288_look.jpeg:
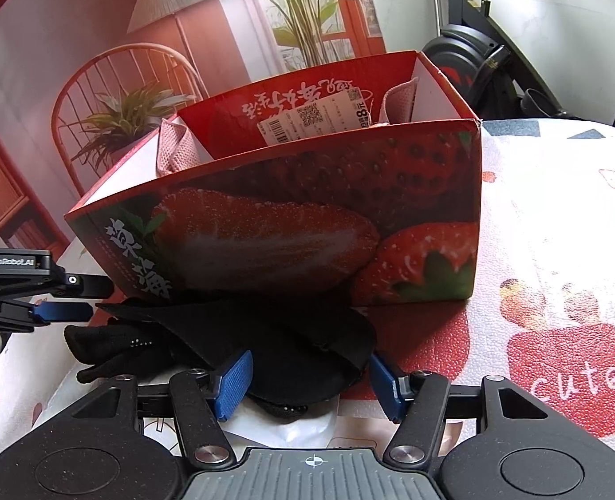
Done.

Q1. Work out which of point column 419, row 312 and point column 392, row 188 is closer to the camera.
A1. point column 392, row 188

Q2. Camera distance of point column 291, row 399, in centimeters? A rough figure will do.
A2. about 18 centimetres

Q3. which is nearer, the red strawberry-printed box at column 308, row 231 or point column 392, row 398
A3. point column 392, row 398

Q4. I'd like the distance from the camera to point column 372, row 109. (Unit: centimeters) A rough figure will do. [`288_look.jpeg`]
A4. about 35 centimetres

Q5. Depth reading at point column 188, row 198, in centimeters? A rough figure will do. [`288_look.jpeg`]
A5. about 19 centimetres

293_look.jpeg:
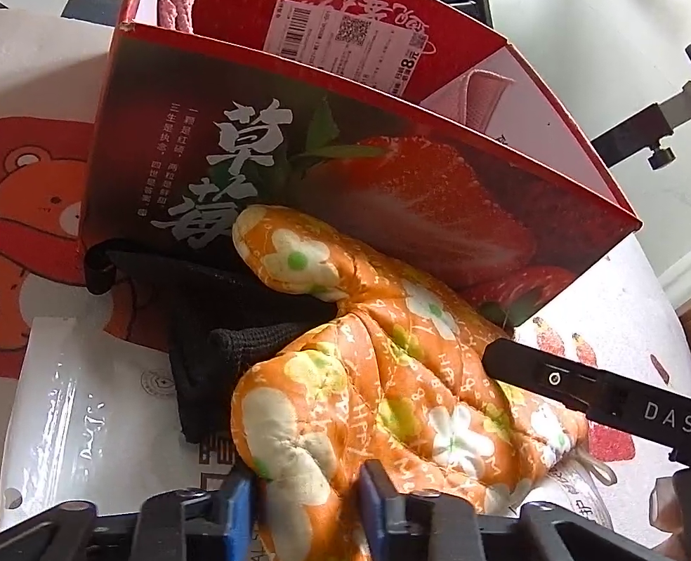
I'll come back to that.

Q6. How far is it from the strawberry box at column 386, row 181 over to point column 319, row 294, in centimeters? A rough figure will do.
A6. about 7 centimetres

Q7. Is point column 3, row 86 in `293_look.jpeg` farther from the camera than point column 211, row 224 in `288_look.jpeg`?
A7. yes

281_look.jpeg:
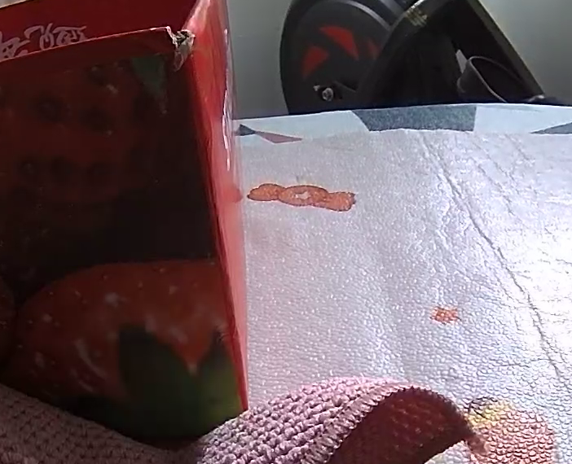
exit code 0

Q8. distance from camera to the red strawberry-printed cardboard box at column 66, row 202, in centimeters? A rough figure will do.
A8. about 14 centimetres

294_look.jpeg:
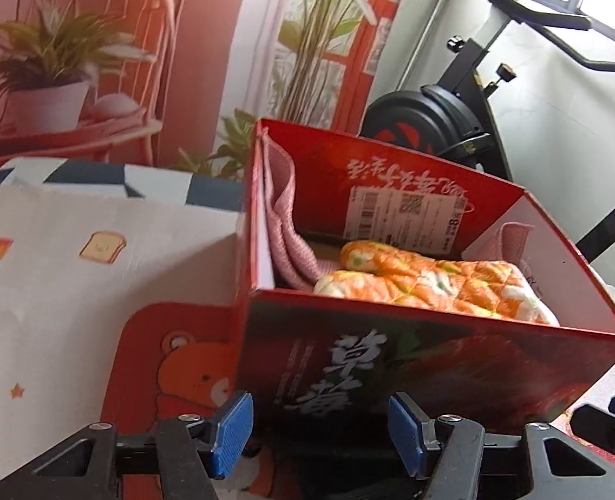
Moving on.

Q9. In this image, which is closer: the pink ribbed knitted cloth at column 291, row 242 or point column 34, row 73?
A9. the pink ribbed knitted cloth at column 291, row 242

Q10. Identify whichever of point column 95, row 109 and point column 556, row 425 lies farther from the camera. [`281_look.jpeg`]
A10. point column 556, row 425

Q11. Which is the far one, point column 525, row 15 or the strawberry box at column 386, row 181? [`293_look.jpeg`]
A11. point column 525, row 15

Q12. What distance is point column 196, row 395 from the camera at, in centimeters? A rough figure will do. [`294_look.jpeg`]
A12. about 27 centimetres

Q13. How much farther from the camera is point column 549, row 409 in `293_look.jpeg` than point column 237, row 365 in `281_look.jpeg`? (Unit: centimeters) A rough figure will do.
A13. 6 centimetres

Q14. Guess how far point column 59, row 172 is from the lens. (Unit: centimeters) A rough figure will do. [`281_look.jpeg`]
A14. about 14 centimetres

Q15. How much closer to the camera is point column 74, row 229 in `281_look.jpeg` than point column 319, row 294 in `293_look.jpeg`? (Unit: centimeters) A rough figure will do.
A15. 5 centimetres

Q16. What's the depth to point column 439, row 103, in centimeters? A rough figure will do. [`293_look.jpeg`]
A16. about 45 centimetres

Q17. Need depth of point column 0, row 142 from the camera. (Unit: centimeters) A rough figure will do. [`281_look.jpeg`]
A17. about 13 centimetres

